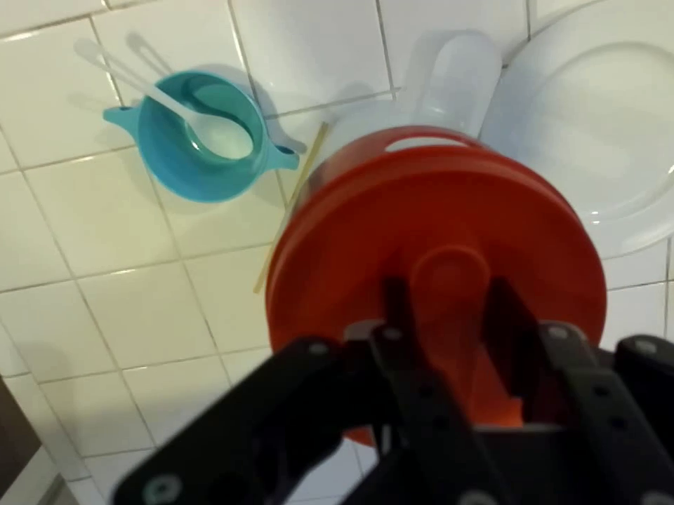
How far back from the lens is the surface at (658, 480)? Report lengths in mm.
71 mm
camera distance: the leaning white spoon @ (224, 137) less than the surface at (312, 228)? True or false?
false
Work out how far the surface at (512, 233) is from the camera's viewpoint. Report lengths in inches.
6.3 in
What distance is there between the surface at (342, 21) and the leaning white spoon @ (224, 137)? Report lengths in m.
0.131 m
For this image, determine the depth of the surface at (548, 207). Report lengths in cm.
15.7 cm
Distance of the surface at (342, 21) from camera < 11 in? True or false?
false
